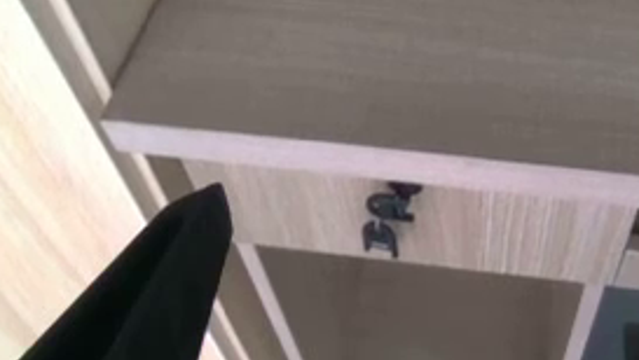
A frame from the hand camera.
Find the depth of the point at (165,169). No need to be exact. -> roughly 21 inches
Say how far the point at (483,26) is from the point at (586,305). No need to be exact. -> roughly 10 inches
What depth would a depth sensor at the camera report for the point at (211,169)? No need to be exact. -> roughly 20 inches
